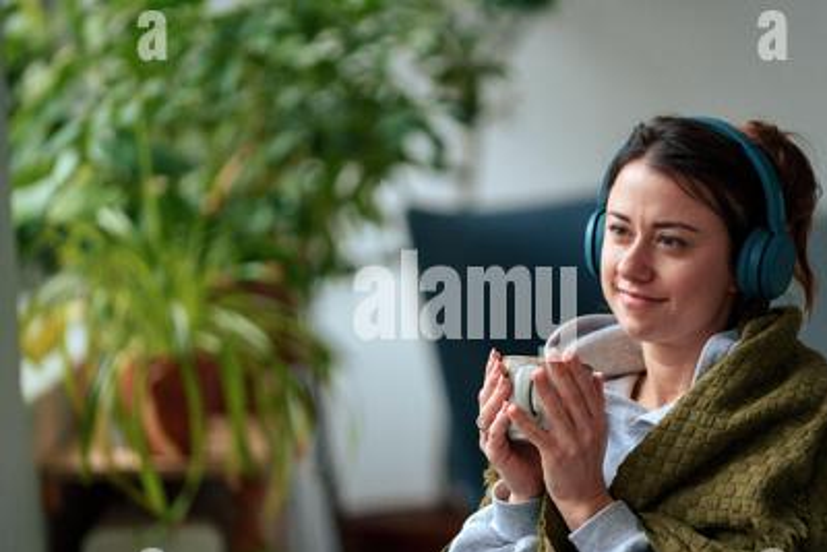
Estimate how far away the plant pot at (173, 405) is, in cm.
529.0
